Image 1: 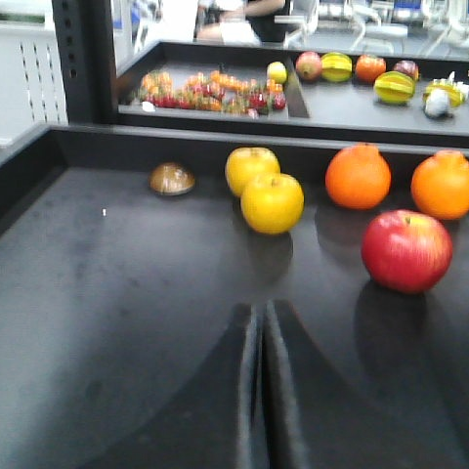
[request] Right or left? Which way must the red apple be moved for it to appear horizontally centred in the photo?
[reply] left
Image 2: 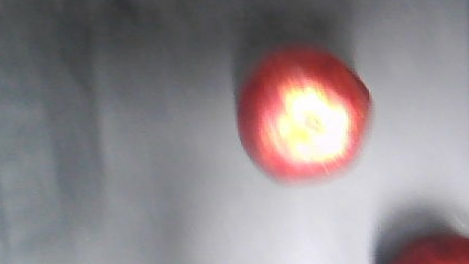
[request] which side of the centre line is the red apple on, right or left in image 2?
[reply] right
